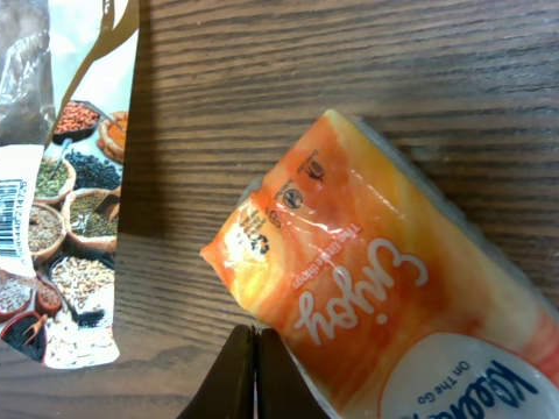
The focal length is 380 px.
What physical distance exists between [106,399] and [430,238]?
0.525 ft

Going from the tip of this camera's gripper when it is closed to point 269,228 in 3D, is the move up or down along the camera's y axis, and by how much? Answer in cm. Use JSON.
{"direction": "up", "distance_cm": 3.0}

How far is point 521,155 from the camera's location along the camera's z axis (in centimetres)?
8.9

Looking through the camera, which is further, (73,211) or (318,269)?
(73,211)

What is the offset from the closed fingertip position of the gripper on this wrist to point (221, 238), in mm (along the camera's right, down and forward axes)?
(-9, -27, -2)

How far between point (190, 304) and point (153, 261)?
0.022 meters

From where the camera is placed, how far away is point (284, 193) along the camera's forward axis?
3.28 inches

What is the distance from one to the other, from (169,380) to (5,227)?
8.2 centimetres

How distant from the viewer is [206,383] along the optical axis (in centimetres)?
6.5

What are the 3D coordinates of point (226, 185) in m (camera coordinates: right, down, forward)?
(-0.017, -0.008, 0.122)

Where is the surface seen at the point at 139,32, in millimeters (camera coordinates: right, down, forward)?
(-48, -61, 127)

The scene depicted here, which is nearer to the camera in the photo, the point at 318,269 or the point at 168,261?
the point at 318,269

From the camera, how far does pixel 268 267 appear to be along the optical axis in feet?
0.283

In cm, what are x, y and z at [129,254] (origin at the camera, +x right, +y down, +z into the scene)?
(-5.8, 1.7, 14.4)

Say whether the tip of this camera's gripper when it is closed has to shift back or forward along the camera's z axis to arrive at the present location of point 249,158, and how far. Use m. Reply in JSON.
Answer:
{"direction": "forward", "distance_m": 0.022}

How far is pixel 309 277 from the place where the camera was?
0.269 feet

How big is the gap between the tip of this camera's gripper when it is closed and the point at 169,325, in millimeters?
60

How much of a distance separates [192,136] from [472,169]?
0.271 feet

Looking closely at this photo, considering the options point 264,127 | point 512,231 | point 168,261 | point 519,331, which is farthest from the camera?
point 168,261

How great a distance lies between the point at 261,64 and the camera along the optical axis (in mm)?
111

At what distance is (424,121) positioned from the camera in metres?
0.096

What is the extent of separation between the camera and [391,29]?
96 millimetres

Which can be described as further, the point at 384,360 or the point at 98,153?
the point at 98,153

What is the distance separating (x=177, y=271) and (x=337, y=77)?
0.279ft

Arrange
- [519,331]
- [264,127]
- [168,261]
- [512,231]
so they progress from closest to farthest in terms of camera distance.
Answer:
[519,331]
[512,231]
[264,127]
[168,261]

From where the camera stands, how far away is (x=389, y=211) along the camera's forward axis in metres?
0.075

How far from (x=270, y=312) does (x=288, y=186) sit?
0.096 feet
